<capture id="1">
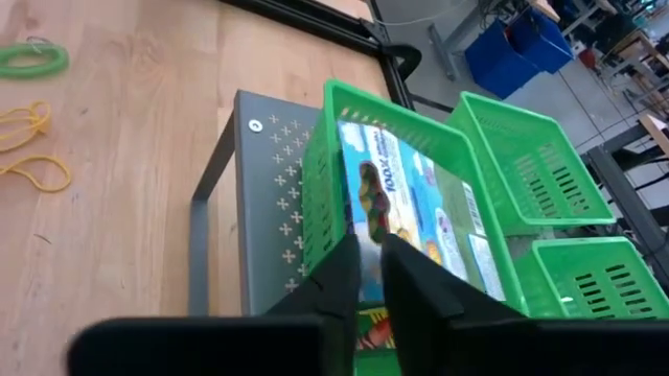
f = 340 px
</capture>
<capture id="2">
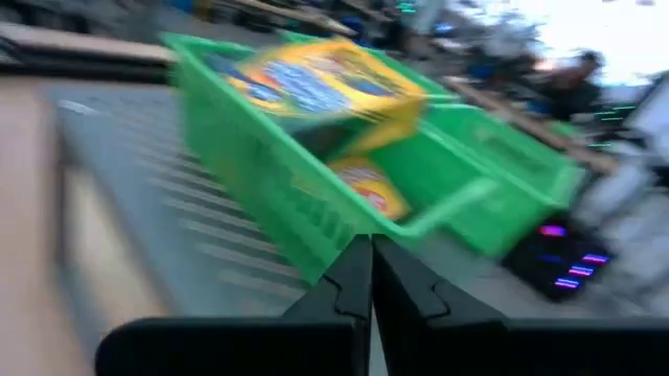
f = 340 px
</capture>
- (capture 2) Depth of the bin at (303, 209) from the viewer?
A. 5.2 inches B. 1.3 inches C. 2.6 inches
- A
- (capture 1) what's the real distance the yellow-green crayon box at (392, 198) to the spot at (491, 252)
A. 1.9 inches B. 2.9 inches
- B
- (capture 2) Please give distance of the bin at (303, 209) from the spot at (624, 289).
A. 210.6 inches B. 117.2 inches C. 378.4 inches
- B
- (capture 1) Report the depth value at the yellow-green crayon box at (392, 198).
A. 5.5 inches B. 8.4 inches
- A
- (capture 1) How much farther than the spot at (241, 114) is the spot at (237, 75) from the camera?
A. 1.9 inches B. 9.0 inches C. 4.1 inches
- B
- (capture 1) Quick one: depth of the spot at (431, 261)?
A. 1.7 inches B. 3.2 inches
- B
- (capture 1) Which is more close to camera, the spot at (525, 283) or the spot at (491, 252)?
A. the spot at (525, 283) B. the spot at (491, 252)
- B
